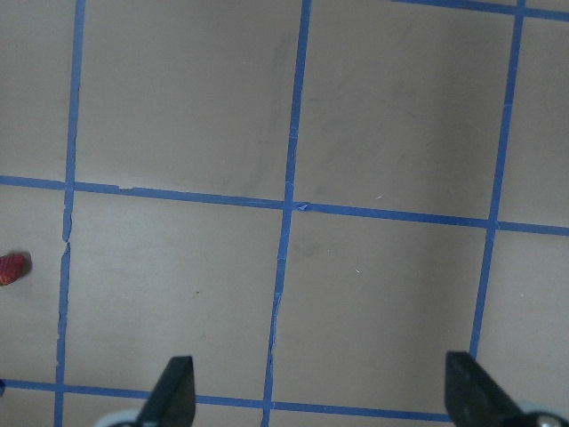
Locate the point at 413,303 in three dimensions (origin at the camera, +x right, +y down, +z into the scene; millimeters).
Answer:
(149, 103, 481)

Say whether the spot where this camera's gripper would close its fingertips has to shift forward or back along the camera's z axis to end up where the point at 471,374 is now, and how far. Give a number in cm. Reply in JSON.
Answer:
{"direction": "back", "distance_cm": 3.4}

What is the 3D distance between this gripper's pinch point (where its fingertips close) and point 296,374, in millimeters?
350

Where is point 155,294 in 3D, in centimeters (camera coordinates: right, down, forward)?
(-14.9, 9.1, 47.2)

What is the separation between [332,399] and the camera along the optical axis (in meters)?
0.489

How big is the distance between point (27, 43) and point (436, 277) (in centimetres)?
52.4

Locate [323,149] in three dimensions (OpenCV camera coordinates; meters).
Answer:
(0.042, -0.074, 0.461)

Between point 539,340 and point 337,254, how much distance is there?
264 mm

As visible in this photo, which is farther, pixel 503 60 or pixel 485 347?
pixel 485 347

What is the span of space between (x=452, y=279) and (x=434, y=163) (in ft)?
0.449

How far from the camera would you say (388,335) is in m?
0.484

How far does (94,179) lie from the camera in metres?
0.458

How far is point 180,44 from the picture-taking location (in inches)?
17.61

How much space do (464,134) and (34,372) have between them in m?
0.563

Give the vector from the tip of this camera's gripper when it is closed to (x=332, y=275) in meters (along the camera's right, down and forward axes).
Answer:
(0.042, 0.012, 0.315)

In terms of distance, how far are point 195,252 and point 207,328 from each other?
0.091 metres

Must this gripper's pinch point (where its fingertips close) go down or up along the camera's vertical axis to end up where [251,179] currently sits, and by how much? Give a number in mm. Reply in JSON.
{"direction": "up", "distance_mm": 98}

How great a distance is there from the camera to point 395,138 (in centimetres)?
46.2

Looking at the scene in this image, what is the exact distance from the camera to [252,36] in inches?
17.65

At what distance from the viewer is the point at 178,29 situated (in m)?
0.446

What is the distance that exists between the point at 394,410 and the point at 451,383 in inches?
15.77

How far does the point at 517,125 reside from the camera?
464 mm

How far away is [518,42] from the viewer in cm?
45.5

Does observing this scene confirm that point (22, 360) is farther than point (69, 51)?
Yes
